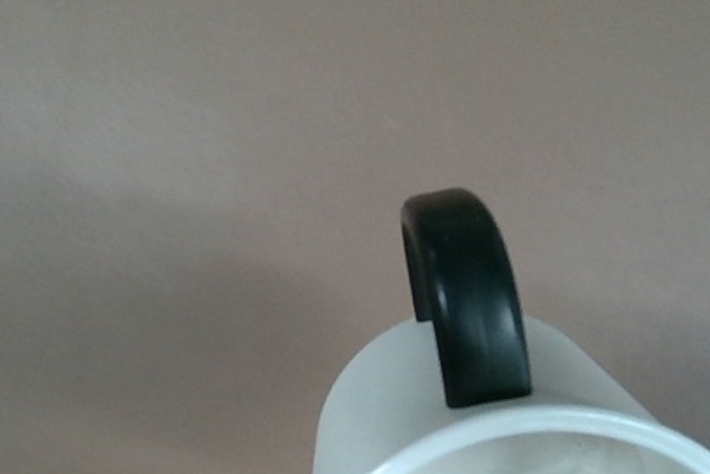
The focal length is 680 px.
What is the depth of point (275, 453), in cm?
39.5
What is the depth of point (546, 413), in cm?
11.7
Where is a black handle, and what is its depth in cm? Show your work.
Position in the image: (460, 275)
Opposite edges: (444, 192), (486, 401)
Size in pixels = sqrt((486 - 444)**2 + (401 - 192)**2) = 213 px
Physical size ~ 4.1 cm
Depth = focal length * physical size / size in pixels = 680 * 4.1 / 213 = 13.1 cm
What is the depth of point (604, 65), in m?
0.36
